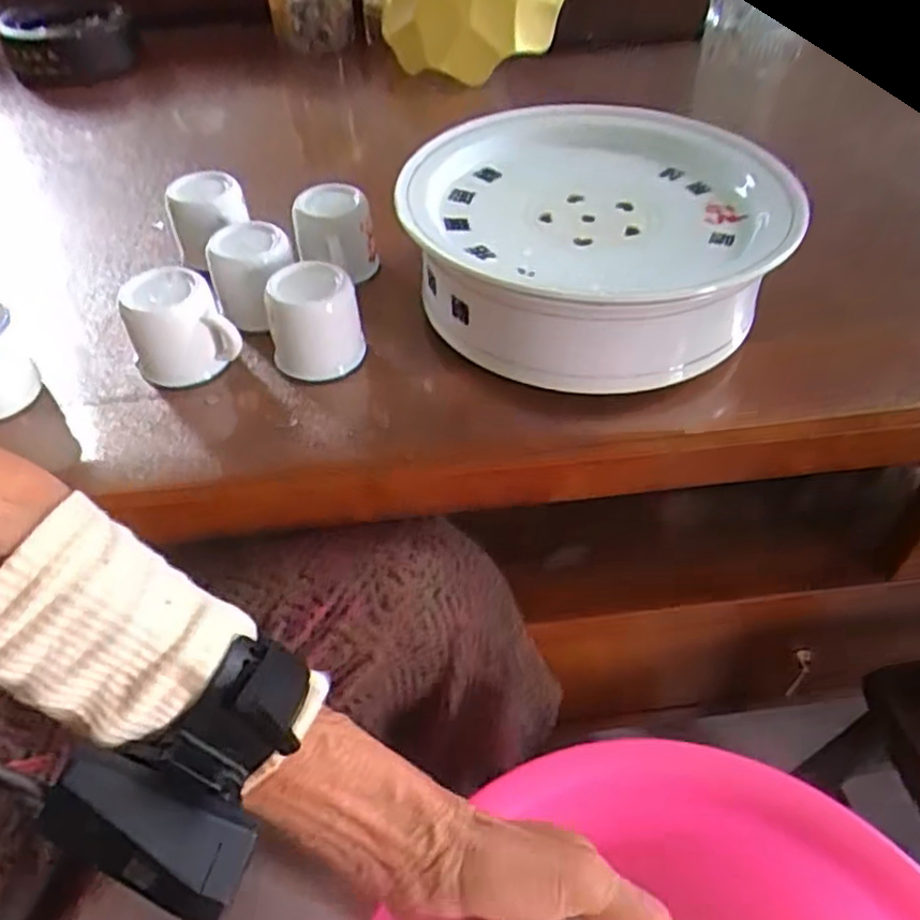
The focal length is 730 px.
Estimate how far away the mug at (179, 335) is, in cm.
43.3
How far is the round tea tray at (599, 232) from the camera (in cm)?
46.0
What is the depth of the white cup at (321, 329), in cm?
43.3
